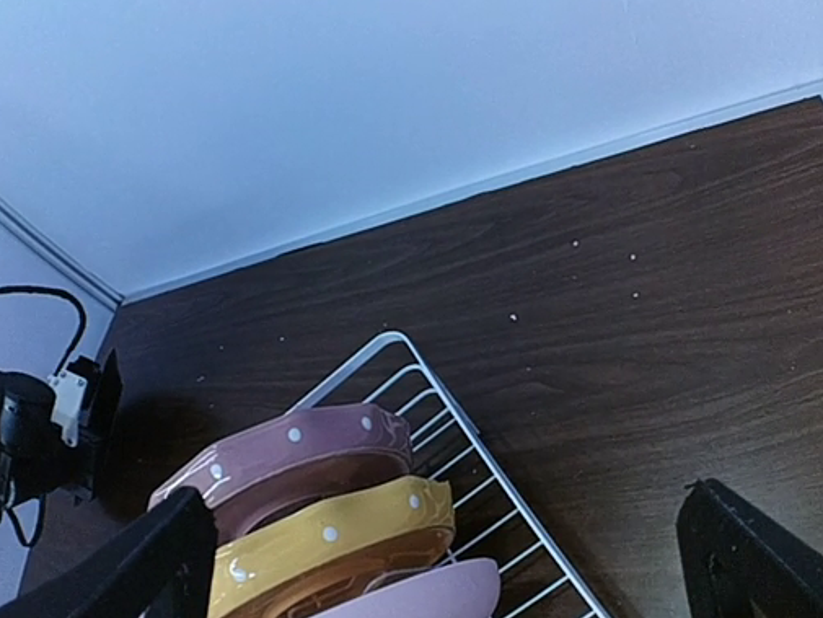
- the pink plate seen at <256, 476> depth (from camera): 258 mm
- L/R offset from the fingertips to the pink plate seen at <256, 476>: 97 mm left
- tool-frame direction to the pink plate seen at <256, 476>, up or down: down
